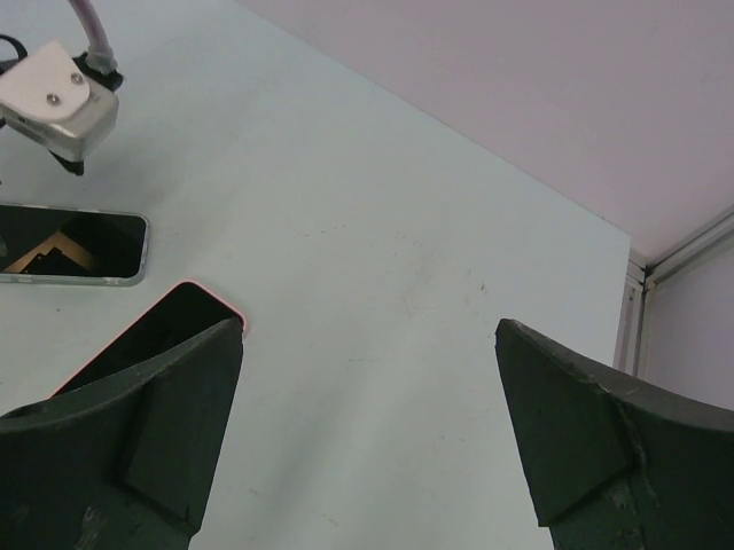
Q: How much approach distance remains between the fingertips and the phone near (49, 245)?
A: around 18.4 cm
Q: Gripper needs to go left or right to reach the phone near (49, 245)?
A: left
